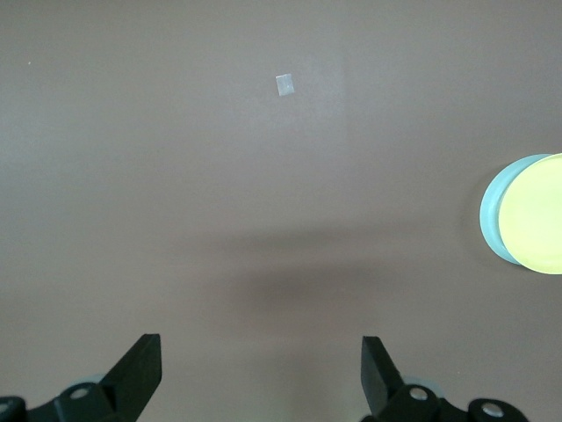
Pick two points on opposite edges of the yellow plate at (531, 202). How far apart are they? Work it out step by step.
Physical size ≈ 15.1 cm
Edge pixels: (530, 165), (530, 268)
Size in the image = 268 - 165 = 103 px
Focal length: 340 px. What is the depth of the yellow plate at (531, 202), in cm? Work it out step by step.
Distance from the camera = focal length * physical size / size in the image = 340 * 15.1 / 103 = 49.8 cm
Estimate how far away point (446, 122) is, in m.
0.521
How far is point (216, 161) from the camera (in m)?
0.552
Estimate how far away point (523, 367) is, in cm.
57.3
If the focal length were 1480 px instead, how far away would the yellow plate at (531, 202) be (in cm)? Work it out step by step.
Distance from the camera = focal length * physical size / size in the image = 1480 * 15.1 / 103 = 217.0 cm
